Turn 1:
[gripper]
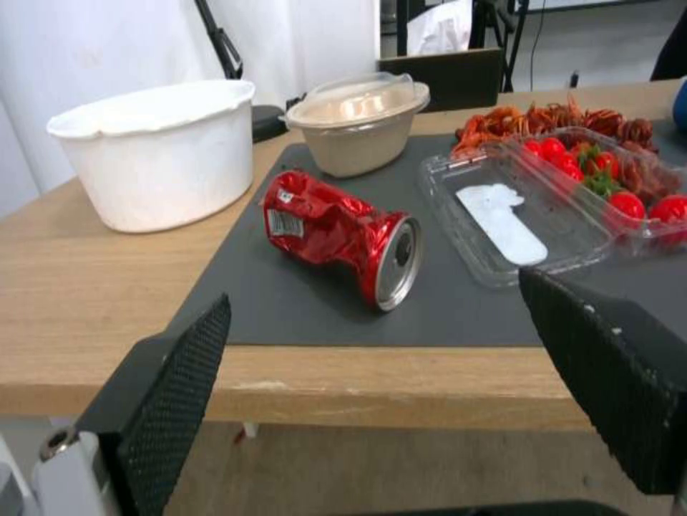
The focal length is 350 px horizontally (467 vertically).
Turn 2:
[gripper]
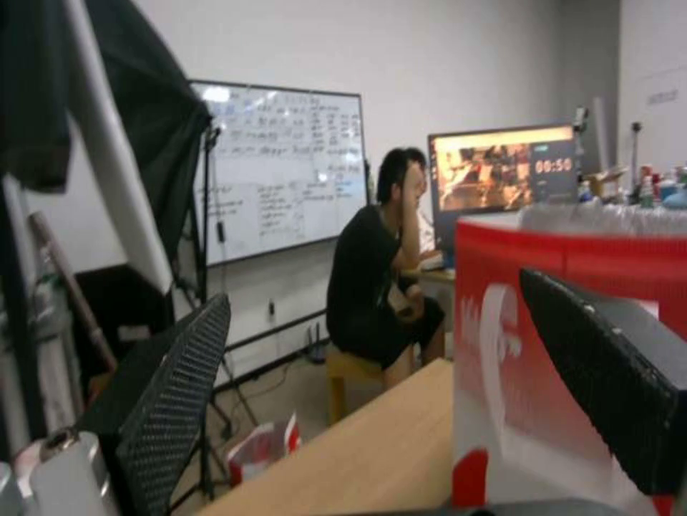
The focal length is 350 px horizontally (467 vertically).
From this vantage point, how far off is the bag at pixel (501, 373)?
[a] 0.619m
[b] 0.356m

[b]

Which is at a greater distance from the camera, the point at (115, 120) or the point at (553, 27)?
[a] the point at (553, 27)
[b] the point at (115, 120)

[a]

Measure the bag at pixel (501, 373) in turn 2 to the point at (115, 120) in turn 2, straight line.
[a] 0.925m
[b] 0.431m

[a]

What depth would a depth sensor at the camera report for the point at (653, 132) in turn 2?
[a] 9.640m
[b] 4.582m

[b]

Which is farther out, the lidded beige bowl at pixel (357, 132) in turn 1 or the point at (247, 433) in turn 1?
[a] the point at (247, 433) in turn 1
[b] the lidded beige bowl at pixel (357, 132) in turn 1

[a]

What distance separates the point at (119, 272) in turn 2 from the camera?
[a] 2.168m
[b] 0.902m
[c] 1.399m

[a]

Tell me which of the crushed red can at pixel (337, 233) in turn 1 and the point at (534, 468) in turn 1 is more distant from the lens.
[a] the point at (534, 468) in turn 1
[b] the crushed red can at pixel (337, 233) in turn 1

[a]

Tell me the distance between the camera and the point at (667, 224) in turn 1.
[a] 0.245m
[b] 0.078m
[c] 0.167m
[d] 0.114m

[a]

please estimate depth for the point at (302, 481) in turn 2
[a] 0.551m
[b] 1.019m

[a]

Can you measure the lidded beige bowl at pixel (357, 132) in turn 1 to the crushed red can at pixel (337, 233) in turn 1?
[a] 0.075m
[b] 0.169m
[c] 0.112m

[b]

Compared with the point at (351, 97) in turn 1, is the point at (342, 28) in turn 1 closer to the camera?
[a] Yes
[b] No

[b]

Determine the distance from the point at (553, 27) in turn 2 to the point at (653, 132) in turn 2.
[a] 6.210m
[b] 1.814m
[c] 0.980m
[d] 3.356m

[b]

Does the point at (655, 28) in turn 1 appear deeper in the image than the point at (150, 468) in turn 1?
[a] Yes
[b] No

[a]

